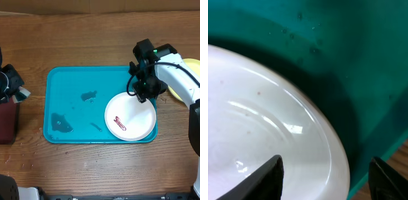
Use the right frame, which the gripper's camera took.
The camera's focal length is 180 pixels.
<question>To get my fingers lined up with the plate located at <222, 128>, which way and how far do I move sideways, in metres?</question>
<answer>Left by 0.072 metres</answer>
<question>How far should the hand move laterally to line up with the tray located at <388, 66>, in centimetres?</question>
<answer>Right by 3.7 centimetres</answer>
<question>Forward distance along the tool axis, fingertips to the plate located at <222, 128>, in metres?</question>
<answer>0.033 metres</answer>
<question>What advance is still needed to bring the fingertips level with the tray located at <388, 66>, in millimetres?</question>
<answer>34 millimetres</answer>
